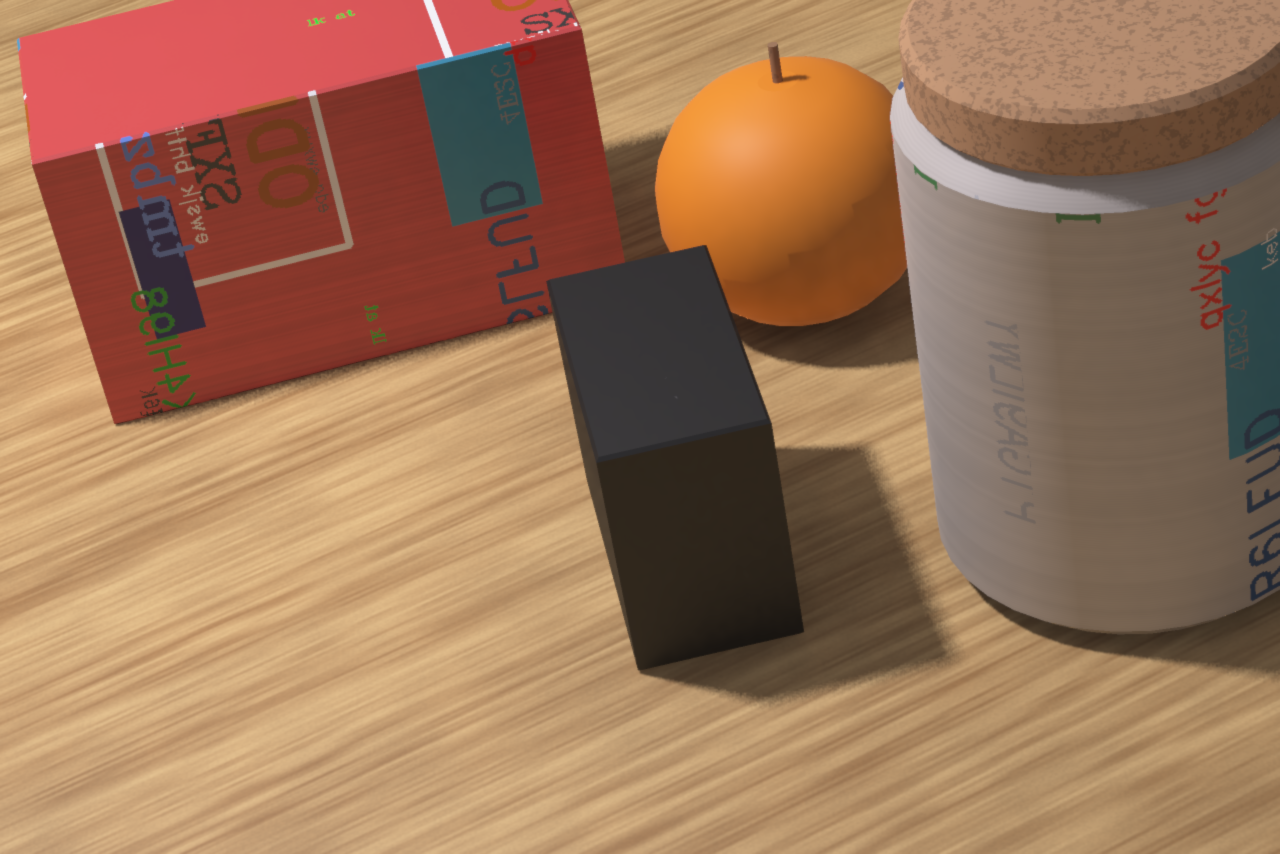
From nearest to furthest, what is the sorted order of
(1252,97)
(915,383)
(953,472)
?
(1252,97) → (953,472) → (915,383)

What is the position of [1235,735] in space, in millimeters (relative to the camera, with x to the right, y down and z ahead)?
(122, 63, 609)

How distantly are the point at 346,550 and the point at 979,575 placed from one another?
0.155 metres

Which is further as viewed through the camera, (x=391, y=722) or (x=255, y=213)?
(x=255, y=213)

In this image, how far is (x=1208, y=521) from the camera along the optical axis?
61.3cm

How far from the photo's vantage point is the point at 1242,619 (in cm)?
63.7

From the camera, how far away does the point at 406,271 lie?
754 millimetres

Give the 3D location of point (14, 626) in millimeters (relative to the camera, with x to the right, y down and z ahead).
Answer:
(-147, 47, 700)

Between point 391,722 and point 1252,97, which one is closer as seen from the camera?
point 1252,97

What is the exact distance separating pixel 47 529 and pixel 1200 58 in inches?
12.35

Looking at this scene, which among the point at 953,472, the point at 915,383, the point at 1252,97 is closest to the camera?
the point at 1252,97

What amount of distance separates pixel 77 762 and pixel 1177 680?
240 mm

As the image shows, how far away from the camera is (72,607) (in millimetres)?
702

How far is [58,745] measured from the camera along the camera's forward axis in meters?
0.662

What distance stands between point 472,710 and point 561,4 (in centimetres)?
18.9

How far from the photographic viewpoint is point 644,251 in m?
0.789

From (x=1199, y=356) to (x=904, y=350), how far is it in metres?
0.153

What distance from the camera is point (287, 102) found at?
720 millimetres

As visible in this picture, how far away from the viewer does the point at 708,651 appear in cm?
65.2

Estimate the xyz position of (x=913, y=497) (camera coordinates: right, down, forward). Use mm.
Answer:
(63, 16, 687)

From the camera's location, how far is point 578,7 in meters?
0.905

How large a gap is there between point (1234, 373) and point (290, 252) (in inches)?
10.11

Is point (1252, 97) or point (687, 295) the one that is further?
point (687, 295)
